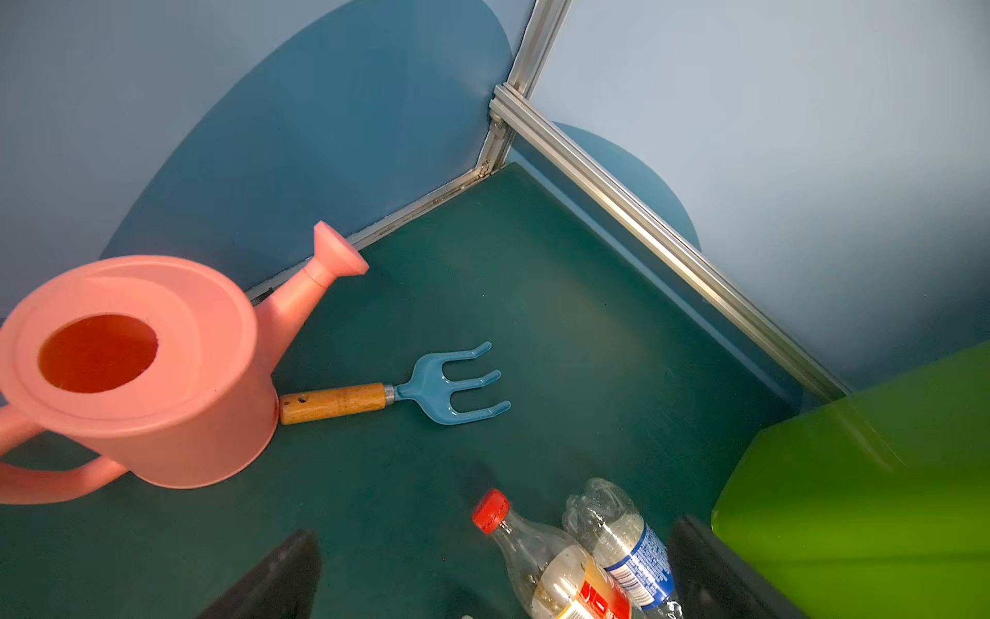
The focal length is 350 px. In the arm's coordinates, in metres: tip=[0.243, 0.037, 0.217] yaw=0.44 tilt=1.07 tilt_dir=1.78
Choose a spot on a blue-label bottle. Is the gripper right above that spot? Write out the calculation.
Blue-label bottle: at (627, 540)
Spot straight below the gripper: (376, 558)
Gap right in the image: about 0.185 m
Gap up in the image: about 0.009 m
Image right, in the arm's axes = (cos(yaw), sin(yaw)) = (cos(0.44), sin(0.44)) = (0.905, 0.426)
Image up, in the arm's axes = (-sin(yaw), cos(yaw)) = (-0.426, 0.905)
Move = gap right * image right + gap up * image up = 0.185 * (0.905, 0.426) + 0.009 * (-0.426, 0.905) = (0.164, 0.087) m
New position = tip + move = (0.243, 0.037) + (0.164, 0.087) = (0.407, 0.124) m
Length of the move = sqrt(0.164^2 + 0.087^2) = 0.186 m
Lined up (within 0.02 m)? 0.186 >= 0.02, so no
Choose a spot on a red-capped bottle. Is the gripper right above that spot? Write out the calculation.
Red-capped bottle: at (552, 563)
Spot straight below the gripper: (376, 558)
Gap right in the image: about 0.117 m
Gap up in the image: about -0.004 m
Image right, in the arm's axes = (cos(yaw), sin(yaw)) = (cos(0.44), sin(0.44)) = (0.905, 0.426)
Image up, in the arm's axes = (-sin(yaw), cos(yaw)) = (-0.426, 0.905)
Move = gap right * image right + gap up * image up = 0.117 * (0.905, 0.426) + (-0.004) * (-0.426, 0.905) = (0.108, 0.046) m
New position = tip + move = (0.243, 0.037) + (0.108, 0.046) = (0.351, 0.083) m
Length of the move = sqrt(0.108^2 + 0.046^2) = 0.117 m
Lined up (within 0.02 m)? 0.117 >= 0.02, so no
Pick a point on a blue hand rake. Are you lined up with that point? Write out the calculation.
Blue hand rake: at (446, 387)
Spot straight below the gripper: (376, 558)
Gap right in the image: about 0.043 m
Gap up in the image: about 0.130 m
Image right, in the arm's axes = (cos(yaw), sin(yaw)) = (cos(0.44), sin(0.44)) = (0.905, 0.426)
Image up, in the arm's axes = (-sin(yaw), cos(yaw)) = (-0.426, 0.905)
Move = gap right * image right + gap up * image up = 0.043 * (0.905, 0.426) + 0.130 * (-0.426, 0.905) = (-0.016, 0.136) m
New position = tip + move = (0.243, 0.037) + (-0.016, 0.136) = (0.227, 0.173) m
Length of the move = sqrt((-0.016)^2 + 0.136^2) = 0.137 m
Lined up (within 0.02 m)? 0.137 >= 0.02, so no
